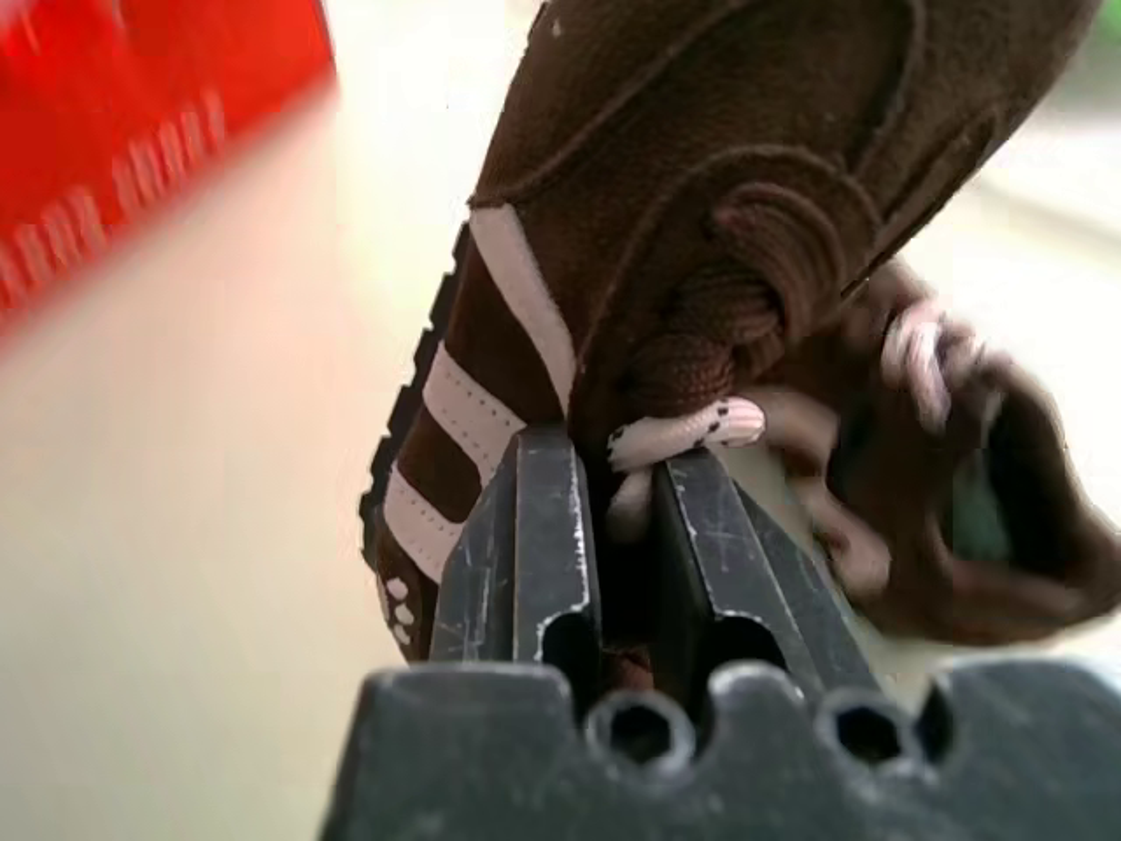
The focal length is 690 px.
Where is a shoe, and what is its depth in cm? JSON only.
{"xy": [706, 167], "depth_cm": 7.0}
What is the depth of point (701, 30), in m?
0.069
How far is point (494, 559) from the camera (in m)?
0.068
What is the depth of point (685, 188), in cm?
7.1
